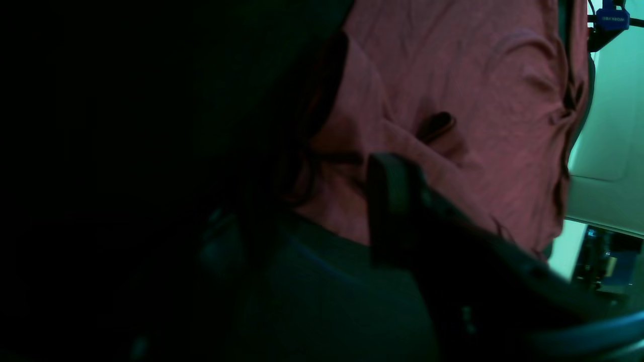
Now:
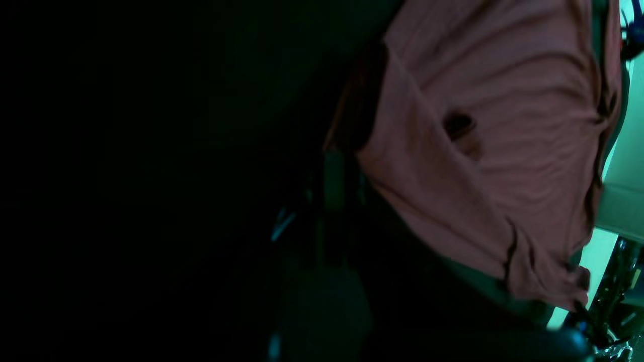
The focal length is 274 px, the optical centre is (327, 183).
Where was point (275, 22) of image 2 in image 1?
out of view
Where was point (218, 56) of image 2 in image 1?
out of view
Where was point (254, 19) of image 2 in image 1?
out of view
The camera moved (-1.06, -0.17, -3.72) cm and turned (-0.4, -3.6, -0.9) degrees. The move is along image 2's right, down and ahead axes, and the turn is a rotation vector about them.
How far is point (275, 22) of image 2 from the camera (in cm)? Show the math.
Same point in image 1: out of view, so can't triangulate
Depth ≈ 11.6 cm
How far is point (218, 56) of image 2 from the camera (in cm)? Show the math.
Same point in image 1: out of view, so can't triangulate
Depth ≈ 10.6 cm
